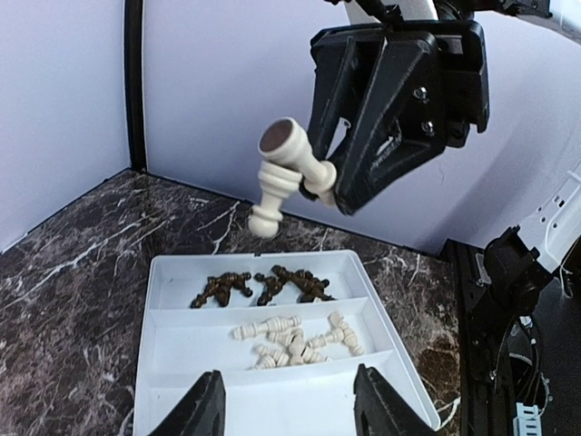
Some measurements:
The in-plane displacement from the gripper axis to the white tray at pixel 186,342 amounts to 11.1 centimetres to the left and 17.0 centimetres down.
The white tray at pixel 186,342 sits 32.1 centimetres from the camera.
